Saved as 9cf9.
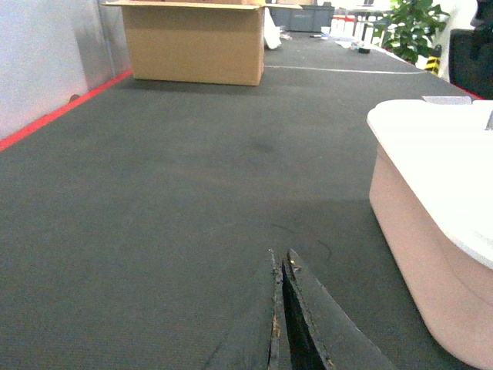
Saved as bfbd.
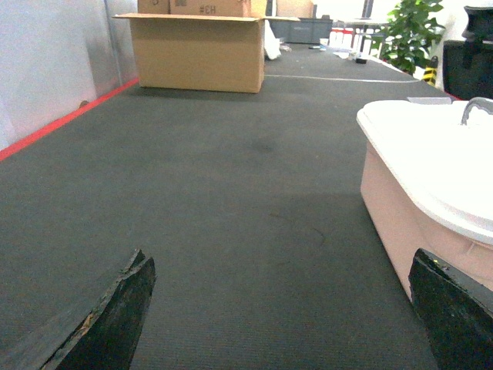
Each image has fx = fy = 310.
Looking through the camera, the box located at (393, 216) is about 38 cm away.
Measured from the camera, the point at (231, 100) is 106 cm away.
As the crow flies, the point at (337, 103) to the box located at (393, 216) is 78 cm.
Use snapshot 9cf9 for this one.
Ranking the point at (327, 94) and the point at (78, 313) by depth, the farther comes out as the point at (327, 94).
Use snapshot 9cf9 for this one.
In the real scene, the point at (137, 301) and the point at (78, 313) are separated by 6 cm, point to point.
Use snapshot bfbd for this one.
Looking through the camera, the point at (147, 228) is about 45 cm away.
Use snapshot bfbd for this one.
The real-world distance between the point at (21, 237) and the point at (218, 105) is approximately 70 cm.
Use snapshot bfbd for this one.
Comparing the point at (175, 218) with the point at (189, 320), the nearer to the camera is the point at (189, 320).
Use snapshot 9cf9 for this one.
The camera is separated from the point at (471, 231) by 21 cm.
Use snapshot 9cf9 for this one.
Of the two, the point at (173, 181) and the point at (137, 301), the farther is the point at (173, 181).
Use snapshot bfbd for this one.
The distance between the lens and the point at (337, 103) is 106 cm.
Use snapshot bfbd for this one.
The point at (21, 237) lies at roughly 43 cm from the camera.
